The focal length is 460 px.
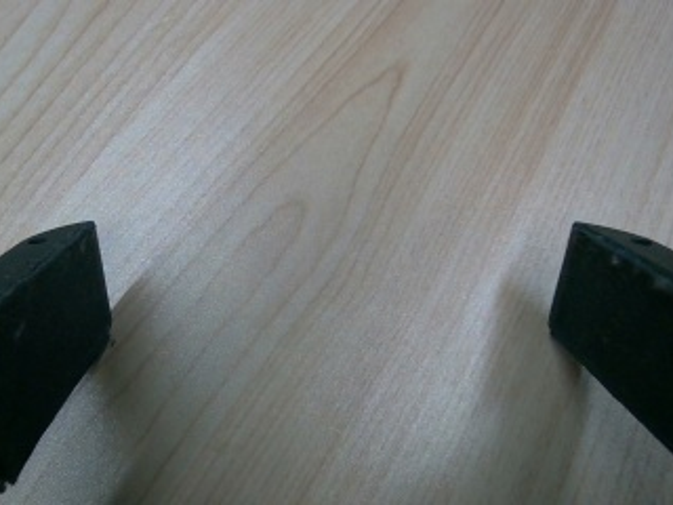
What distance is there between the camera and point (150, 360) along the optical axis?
0.089 meters

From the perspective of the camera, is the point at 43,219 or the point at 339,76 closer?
the point at 43,219

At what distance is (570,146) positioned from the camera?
118 millimetres

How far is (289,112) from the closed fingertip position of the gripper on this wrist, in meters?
0.039

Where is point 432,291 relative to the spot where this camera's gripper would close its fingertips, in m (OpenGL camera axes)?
(0.020, -0.006, 0.011)

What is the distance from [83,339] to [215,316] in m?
0.028

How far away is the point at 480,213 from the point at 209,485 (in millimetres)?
81

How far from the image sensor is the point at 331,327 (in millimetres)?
96

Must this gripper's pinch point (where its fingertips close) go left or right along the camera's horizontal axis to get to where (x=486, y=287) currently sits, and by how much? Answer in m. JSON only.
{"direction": "right", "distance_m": 0.032}

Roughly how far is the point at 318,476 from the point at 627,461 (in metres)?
0.059

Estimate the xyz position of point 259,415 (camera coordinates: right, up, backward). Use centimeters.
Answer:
(-1.5, -3.2, -8.8)

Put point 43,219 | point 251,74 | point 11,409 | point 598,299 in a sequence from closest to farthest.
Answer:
point 11,409 → point 598,299 → point 43,219 → point 251,74

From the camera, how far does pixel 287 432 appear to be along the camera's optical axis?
87mm

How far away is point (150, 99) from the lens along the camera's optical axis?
0.113 m

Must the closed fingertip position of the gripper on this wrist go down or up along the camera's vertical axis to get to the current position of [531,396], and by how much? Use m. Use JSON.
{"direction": "down", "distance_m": 0.027}

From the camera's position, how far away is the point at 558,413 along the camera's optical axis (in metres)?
0.093

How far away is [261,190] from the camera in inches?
4.17

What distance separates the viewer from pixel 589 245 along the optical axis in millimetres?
78

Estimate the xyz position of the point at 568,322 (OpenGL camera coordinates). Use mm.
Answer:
(44, -13, -91)

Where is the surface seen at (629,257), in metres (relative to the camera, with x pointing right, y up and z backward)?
(0.043, -0.001, -0.070)

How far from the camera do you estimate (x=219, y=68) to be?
119 mm

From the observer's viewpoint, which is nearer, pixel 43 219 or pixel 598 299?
pixel 598 299

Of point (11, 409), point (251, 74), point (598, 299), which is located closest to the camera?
point (11, 409)

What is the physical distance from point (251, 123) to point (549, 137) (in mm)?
75

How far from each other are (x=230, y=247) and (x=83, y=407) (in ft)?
0.143

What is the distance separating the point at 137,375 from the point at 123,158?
52 mm

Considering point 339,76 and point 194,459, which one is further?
point 339,76
